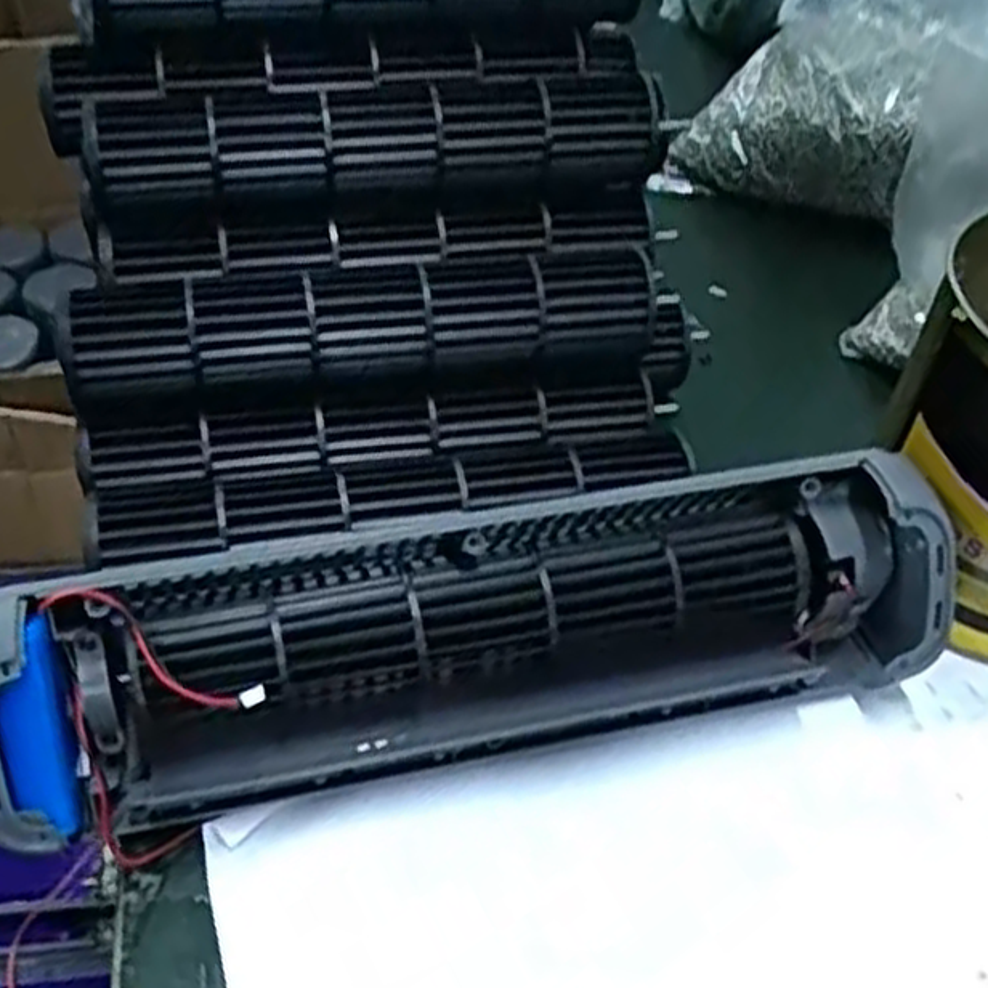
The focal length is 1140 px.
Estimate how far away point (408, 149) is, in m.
0.428
